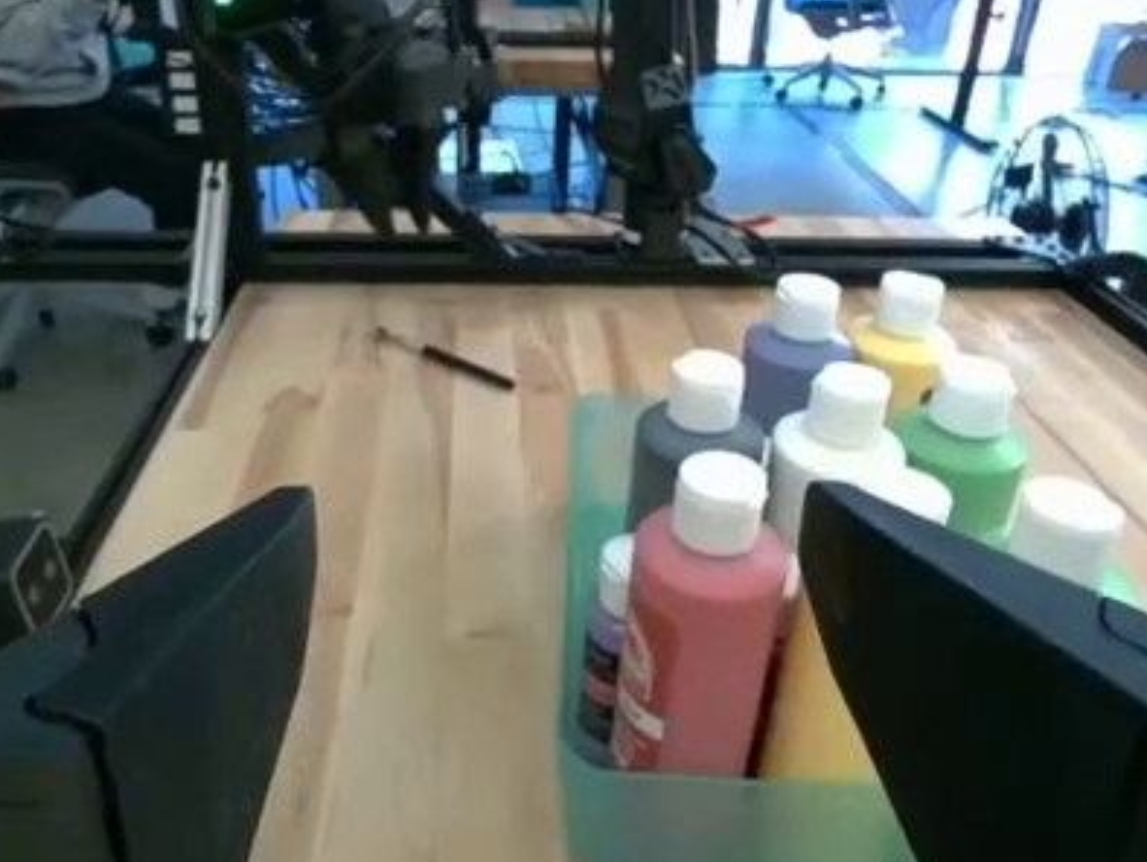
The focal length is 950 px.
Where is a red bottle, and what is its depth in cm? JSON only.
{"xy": [708, 548], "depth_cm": 29.1}
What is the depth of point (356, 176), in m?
0.623
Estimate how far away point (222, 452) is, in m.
0.592
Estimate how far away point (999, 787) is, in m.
0.075
